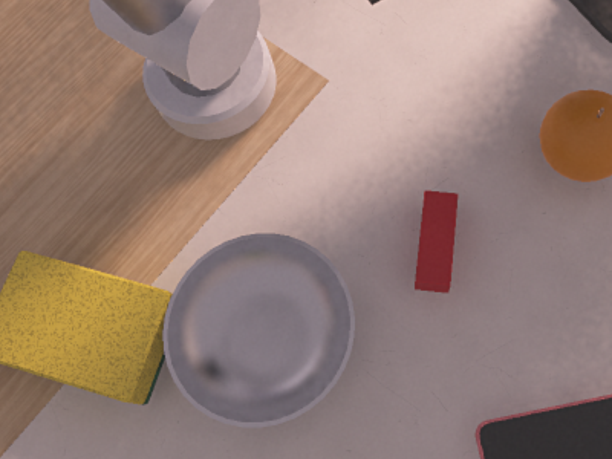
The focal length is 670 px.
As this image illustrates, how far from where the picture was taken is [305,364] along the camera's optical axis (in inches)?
18.21

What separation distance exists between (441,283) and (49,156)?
32.2cm

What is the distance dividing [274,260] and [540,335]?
0.19 m

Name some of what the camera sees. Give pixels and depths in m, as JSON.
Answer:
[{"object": "sponge", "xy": [78, 328], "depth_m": 0.461}, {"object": "block", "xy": [436, 242], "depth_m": 0.454}, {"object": "phone", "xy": [594, 458], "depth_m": 0.415}]

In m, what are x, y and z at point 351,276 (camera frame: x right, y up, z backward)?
(0.033, -0.033, -0.482)

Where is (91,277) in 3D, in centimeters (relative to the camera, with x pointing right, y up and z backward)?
(-14.5, -3.2, -47.1)

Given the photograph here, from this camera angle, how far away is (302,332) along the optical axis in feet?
1.54

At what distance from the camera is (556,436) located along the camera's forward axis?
42.2cm

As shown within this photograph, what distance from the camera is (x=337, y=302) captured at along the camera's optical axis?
1.508ft

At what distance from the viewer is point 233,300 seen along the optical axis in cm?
48.4

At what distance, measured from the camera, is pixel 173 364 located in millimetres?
450

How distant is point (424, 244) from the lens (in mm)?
455

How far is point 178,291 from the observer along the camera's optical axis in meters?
0.46
